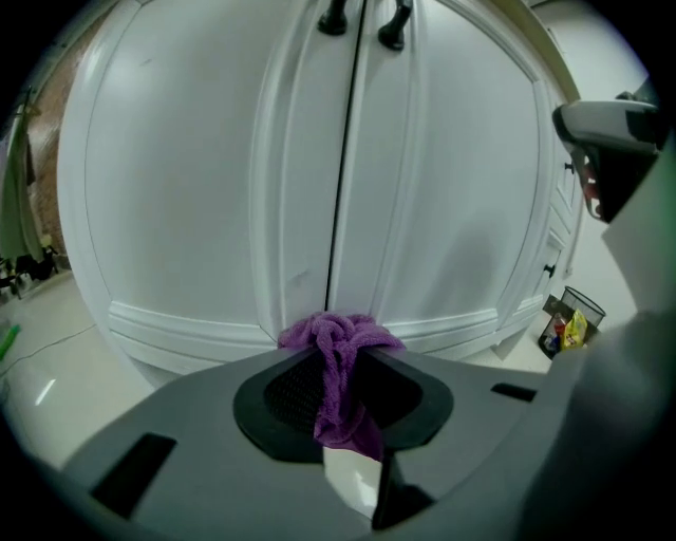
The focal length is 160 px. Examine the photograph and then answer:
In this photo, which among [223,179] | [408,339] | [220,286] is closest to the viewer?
[223,179]

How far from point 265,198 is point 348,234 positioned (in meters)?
0.056

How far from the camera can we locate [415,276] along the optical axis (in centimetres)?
12.9

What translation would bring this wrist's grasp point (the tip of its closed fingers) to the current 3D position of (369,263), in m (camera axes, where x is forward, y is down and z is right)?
(0.006, -0.055, 0.014)

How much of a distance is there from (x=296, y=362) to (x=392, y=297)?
9.6 cm

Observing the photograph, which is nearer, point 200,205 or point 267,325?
point 200,205

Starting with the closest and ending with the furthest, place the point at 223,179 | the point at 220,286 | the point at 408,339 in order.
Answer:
the point at 223,179, the point at 220,286, the point at 408,339

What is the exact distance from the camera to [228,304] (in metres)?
0.114

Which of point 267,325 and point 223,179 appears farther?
point 267,325

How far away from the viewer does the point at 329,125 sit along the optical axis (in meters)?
0.073

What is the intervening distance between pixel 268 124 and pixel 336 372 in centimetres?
15.2

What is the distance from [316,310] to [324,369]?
0.047m

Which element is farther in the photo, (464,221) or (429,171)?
(464,221)

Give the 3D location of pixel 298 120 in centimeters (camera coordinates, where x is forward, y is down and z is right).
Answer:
(6.9, -8.1, -2.2)

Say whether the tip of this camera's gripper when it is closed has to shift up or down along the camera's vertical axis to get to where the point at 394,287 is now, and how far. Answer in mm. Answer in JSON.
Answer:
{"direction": "up", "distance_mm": 35}

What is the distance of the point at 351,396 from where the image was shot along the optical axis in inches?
3.52

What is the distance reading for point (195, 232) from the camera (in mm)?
86

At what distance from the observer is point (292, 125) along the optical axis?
70 millimetres

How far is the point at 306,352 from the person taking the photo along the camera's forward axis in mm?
82

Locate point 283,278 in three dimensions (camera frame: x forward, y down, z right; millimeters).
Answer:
(108, 9, -39)

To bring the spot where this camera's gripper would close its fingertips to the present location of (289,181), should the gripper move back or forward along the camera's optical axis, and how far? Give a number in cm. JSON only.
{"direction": "back", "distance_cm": 2.6}

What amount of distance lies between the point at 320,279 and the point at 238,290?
65 mm

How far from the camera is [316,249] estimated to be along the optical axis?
0.345 feet

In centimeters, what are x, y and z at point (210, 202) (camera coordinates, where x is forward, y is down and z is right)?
(8.1, -4.1, -8.1)

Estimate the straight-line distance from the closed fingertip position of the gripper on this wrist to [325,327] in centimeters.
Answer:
2.7

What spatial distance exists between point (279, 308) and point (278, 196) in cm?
8.1

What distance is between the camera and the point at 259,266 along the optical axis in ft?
0.338
